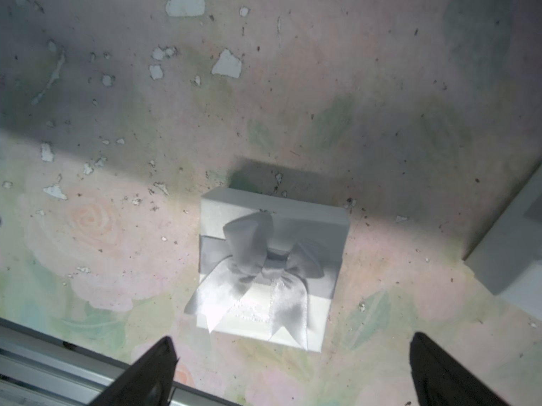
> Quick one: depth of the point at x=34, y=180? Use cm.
roughly 17.5 centimetres
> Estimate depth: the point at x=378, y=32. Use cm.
roughly 12.1 centimetres
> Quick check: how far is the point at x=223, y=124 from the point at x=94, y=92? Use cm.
roughly 8.1 centimetres
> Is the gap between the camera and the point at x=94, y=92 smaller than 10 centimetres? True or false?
false
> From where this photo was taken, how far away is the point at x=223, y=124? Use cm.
roughly 14.5 centimetres
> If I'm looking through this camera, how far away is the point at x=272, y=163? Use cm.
roughly 14.6 centimetres
